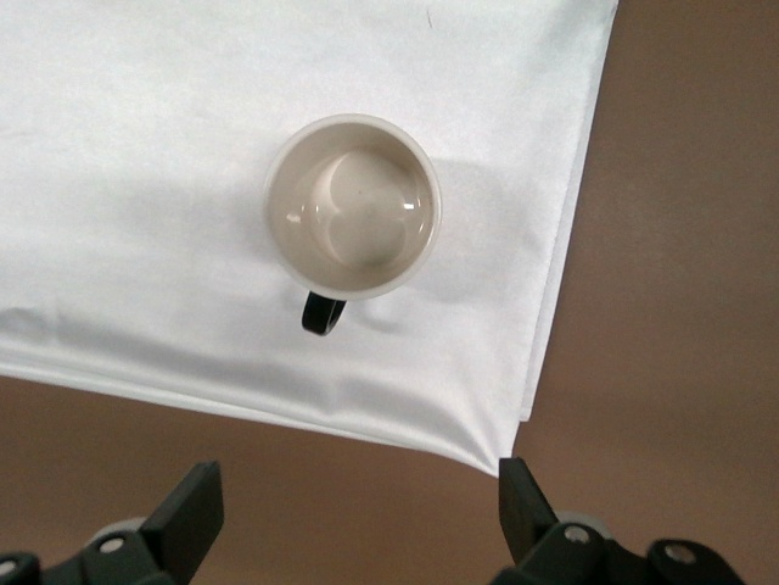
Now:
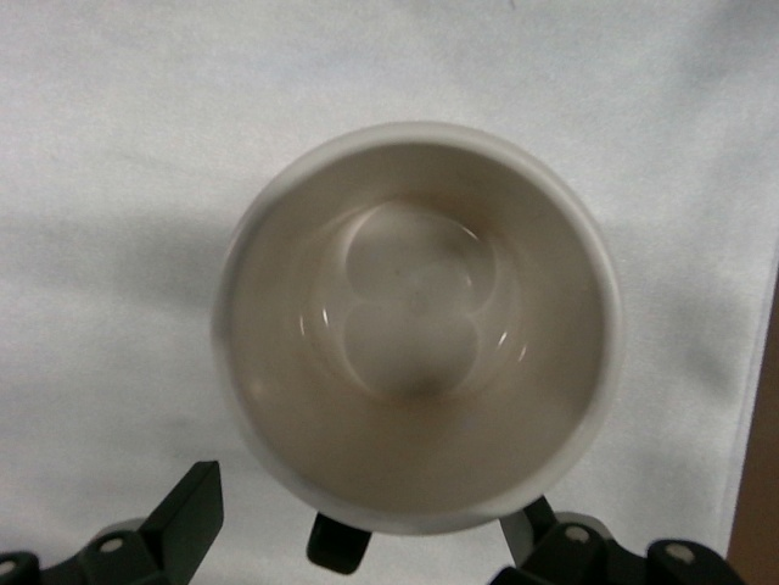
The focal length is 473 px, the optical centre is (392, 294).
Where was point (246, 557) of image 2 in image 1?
[274, 351]
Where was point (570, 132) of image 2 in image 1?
[461, 103]
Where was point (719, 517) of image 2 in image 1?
[540, 329]
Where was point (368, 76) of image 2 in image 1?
[343, 67]
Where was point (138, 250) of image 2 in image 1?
[208, 172]
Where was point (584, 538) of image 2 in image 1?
on the gripper
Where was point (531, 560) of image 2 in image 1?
on the gripper
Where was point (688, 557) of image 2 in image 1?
on the gripper
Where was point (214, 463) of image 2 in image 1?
on the gripper
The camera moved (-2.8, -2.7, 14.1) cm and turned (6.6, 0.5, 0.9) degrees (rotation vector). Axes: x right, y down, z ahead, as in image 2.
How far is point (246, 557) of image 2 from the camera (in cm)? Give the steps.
Match in image 1: (274, 351)
Lens distortion: small
Without the rotation = (274, 351) rotated by (-6.6, -0.5, -0.9) degrees = (268, 409)
Disparity in y = 409 - 557 = -148 px
Pixels from centre = 409 - 294 = 115 px
Depth = (focal length * move down - pixels from centre * move ahead) / disparity = (473 * (-2.7) - 115 * 14.1) / (-148) = (-1277.1 - 1621.5) / (-148) = -2898.6 / (-148) = 19.6 cm
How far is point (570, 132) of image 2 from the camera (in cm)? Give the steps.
Match in image 1: (461, 103)
Lens distortion: small
Without the rotation = (461, 103) rotated by (-6.6, -0.5, -0.9) degrees = (452, 163)
Disparity in x = 452 - 570 = -118 px
Pixels from centre = 452 - 392 = 60 px
Depth = (focal length * move right - pixels from centre * move ahead) / disparity = (473 * (-2.8) - 60 * 14.1) / (-118) = (-1324.4 - 846) / (-118) = -2170.4 / (-118) = 18.4 cm
